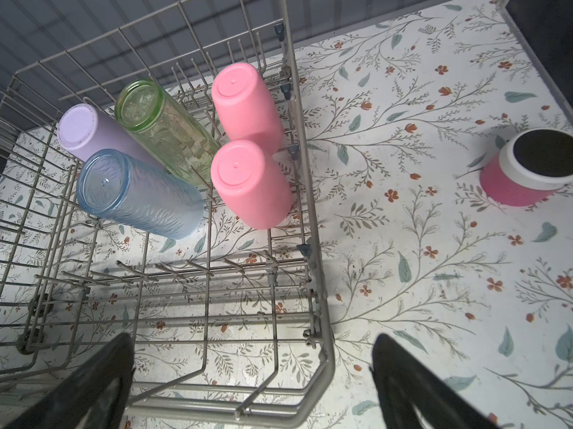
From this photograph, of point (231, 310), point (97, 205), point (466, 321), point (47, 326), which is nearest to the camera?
point (97, 205)

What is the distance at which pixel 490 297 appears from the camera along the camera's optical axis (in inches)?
11.49

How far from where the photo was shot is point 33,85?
0.508 m

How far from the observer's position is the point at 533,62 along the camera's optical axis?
37.9 cm

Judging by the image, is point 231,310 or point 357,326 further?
point 231,310

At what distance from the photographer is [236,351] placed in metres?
0.311

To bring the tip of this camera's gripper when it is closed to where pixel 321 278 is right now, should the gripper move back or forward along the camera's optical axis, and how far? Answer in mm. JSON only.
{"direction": "forward", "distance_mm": 79}

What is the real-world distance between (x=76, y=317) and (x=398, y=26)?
72.0 cm

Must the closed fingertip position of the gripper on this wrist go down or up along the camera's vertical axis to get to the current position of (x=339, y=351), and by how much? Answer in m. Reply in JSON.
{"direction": "down", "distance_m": 0.101}

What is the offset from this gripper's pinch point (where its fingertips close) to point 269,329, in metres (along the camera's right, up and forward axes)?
(-0.009, -0.091, 0.219)

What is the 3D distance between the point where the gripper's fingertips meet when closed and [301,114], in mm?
183

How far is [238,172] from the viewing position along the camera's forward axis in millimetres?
230

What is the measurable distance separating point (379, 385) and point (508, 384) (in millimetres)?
261

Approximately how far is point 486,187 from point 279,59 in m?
0.394

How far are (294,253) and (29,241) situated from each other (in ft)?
1.848

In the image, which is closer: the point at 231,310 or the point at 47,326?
the point at 231,310

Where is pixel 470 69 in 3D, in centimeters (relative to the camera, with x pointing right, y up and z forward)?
(26.5, 20.1, 39.2)

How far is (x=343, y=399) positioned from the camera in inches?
10.98

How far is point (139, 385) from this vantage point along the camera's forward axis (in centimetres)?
31.2

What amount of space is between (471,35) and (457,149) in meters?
0.198

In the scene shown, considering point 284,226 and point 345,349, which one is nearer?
point 345,349

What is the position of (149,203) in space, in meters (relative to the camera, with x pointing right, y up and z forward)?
(-0.150, 0.011, 0.244)

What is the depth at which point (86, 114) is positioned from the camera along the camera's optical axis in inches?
10.40

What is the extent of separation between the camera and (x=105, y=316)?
35.6 centimetres

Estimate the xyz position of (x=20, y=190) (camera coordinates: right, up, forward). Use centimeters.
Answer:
(-65.6, 5.5, 50.5)

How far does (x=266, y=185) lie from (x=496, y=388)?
28.7 cm

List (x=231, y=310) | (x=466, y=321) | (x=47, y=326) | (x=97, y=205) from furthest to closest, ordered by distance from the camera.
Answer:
(x=47, y=326) > (x=231, y=310) > (x=466, y=321) > (x=97, y=205)
